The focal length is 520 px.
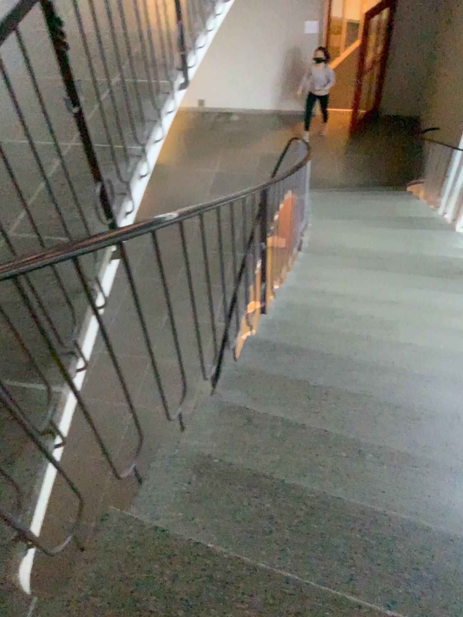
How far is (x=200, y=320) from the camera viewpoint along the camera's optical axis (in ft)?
6.22

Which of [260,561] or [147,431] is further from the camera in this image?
[147,431]

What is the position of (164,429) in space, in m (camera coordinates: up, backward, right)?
(-0.42, -1.72, -0.22)

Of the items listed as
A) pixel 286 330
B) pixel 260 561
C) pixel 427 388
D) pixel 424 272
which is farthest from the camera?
pixel 424 272

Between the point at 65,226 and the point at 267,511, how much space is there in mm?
1283

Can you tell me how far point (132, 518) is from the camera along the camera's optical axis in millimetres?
1381

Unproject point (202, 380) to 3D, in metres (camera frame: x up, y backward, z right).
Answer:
(-0.32, -2.07, -0.11)

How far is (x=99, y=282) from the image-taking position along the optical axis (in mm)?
1981

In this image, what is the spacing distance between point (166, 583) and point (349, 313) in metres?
2.18

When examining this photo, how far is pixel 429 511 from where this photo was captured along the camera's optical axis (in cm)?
157

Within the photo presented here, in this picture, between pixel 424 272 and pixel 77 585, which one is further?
pixel 424 272

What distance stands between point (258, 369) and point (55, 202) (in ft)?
3.68

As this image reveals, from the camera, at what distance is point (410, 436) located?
1.96 meters

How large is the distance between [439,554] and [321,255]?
3143 millimetres

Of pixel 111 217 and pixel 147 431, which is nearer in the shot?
pixel 147 431

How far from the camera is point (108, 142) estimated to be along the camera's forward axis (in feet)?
8.20

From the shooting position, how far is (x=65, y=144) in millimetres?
2438

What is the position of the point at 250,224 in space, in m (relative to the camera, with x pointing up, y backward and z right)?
(0.38, -2.49, 0.10)

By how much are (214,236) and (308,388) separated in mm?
804

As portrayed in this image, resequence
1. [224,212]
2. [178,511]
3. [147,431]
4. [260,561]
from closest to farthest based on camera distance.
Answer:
[260,561]
[178,511]
[147,431]
[224,212]

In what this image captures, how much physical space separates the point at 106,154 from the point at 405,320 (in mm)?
1932

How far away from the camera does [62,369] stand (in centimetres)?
140

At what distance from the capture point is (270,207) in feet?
10.2
